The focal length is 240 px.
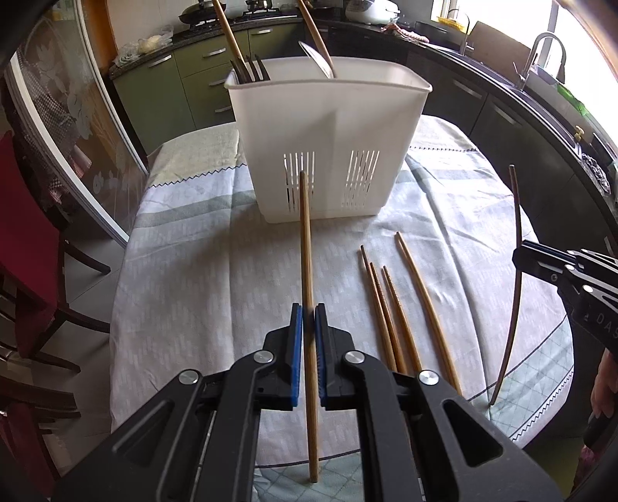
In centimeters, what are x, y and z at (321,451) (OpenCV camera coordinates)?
(1.2, 16.8, 14.9)

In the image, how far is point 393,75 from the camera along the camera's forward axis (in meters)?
0.152

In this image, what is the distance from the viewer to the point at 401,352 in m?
0.187

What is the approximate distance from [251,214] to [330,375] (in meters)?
0.218

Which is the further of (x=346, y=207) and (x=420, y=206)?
(x=420, y=206)

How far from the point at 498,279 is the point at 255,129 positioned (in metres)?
0.305

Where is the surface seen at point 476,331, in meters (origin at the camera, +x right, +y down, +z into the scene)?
(0.178, 0.082, 0.194)

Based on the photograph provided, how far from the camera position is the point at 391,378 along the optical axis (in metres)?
0.068

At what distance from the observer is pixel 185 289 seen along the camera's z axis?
0.717ft

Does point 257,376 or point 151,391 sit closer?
point 257,376

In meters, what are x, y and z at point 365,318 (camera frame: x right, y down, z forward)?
(0.053, 0.060, 0.207)

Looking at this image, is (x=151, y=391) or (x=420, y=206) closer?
(x=151, y=391)

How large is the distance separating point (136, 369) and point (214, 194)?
0.740 ft

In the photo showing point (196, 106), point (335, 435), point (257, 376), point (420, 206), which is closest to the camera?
point (257, 376)

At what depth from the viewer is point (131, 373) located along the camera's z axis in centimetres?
17.1

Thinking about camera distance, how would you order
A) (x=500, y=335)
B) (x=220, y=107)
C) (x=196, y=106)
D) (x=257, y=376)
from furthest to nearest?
(x=220, y=107) > (x=196, y=106) > (x=500, y=335) > (x=257, y=376)

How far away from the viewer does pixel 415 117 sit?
0.142 metres

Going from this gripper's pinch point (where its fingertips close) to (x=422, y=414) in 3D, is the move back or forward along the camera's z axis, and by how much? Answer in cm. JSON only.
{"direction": "back", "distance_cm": 7.6}

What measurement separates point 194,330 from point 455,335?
255mm

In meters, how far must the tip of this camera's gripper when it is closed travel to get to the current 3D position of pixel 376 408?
0.079

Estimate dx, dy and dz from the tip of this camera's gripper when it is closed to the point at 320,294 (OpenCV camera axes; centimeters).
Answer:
(1.3, 0.4, 8.7)

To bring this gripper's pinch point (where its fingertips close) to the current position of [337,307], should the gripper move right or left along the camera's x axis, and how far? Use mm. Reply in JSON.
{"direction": "right", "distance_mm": 28}

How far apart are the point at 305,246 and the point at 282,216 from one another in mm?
119

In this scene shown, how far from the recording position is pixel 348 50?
0.921 m

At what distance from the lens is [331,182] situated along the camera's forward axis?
204 millimetres

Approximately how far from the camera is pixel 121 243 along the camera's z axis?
0.665 m

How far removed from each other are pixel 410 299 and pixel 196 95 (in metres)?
1.645
